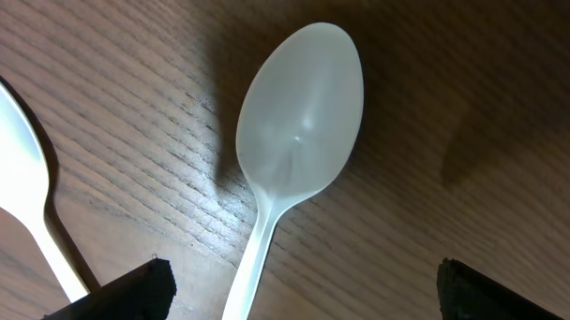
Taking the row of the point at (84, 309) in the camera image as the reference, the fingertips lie above it.
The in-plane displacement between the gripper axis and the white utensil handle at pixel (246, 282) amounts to 0.025m to the left and 0.037m down.
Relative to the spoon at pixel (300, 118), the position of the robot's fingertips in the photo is lower.
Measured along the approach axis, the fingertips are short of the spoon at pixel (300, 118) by 0.029m.
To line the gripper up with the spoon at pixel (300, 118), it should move 0.001m to the right and 0.042m up.
